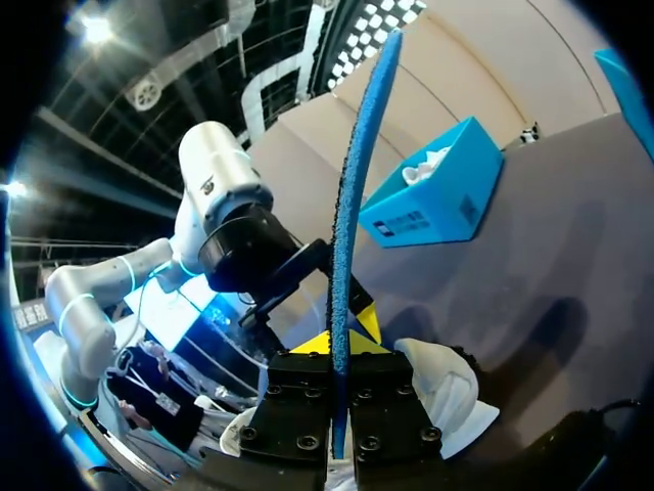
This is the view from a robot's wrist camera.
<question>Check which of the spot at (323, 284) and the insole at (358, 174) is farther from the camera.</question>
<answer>the spot at (323, 284)</answer>
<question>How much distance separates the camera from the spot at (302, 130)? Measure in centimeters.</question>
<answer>166.4 centimeters</answer>
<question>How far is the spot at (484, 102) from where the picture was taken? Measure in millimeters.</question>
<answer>1465 millimeters</answer>
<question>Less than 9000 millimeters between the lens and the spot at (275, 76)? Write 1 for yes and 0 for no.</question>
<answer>1</answer>
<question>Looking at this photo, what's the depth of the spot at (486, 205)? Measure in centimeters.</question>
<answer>36.2 centimeters</answer>
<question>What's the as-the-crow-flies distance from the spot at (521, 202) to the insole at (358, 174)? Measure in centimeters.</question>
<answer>38.3 centimeters</answer>
